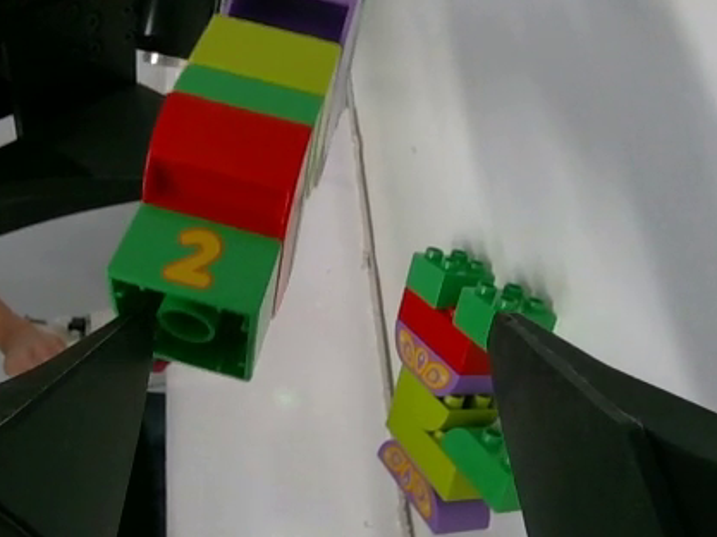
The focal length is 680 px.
For the fingertips to be even with the small green lego at (439, 276), the arm must advance 12.2 cm.
The green brick at (212, 302) is located 2.8 cm from the end effector's fingertips.
The left/right gap between the gripper fingers and the small green lego at (439, 276) measures 5.8 cm to the right.
